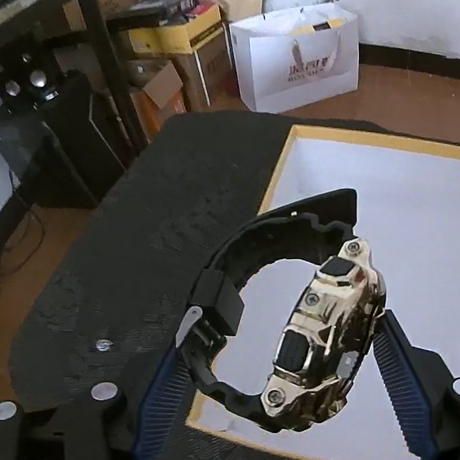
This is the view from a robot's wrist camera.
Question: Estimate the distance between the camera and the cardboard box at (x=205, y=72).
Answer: Around 129.9 cm

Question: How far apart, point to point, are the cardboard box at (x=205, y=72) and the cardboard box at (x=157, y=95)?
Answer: Around 30.4 cm

